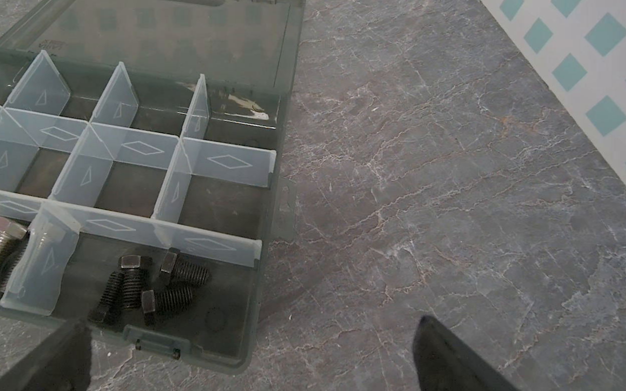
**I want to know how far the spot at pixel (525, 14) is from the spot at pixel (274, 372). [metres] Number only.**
0.50

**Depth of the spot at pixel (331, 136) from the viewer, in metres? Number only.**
0.33

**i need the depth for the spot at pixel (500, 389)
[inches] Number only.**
3

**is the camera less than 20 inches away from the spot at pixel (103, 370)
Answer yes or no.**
yes

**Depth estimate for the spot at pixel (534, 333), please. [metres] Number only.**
0.28

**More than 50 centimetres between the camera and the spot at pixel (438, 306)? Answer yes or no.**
no

